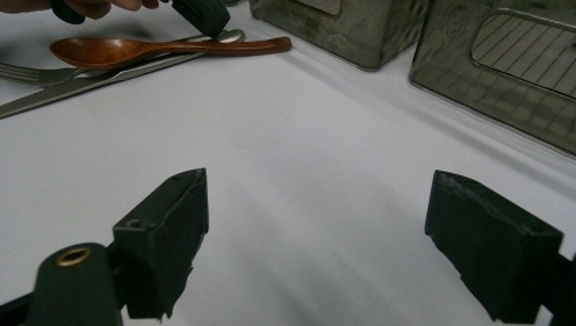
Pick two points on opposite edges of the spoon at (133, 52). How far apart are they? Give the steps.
Physical size ≈ 17.0 cm
Endpoints: (53, 53), (279, 52)
Apparent size = sqrt((279 - 53)^2 + (53 - 52)^2) = 226 px
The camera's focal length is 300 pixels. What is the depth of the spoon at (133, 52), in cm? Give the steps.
Distance = focal length * physical size / apparent size = 300 * 17.0 / 226 = 22.6 cm
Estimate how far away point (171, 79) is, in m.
0.23
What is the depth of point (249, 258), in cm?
13.6
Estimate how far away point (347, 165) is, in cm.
16.8
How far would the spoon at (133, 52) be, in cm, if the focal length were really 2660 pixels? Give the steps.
Distance = focal length * physical size / apparent size = 2660 * 17.0 / 226 = 200.1 cm
